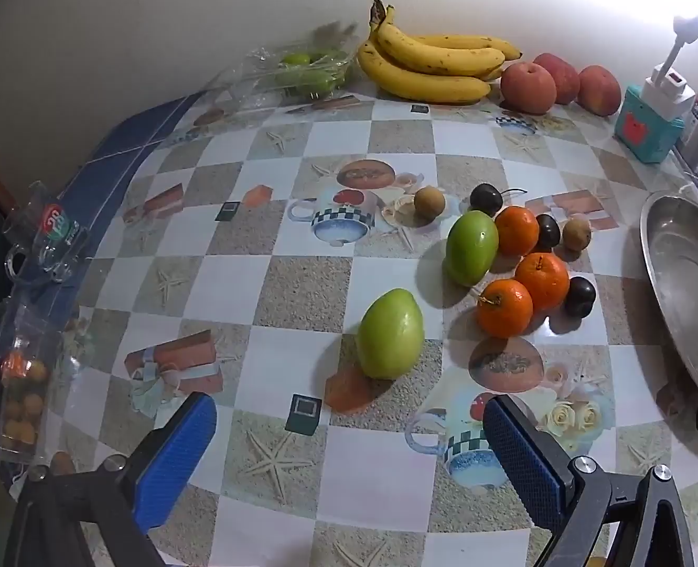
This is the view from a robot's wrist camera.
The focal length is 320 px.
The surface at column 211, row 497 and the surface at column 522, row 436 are 19.5 centimetres apart.
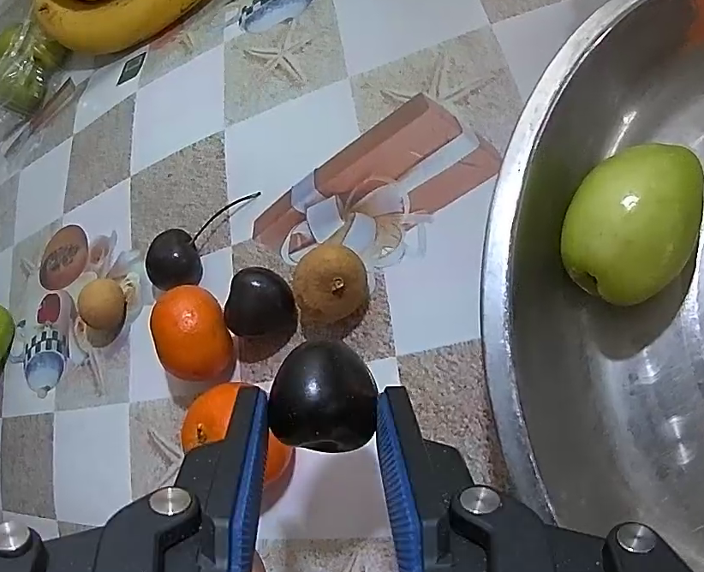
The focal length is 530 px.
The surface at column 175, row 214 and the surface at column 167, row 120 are 6.2 centimetres apart.
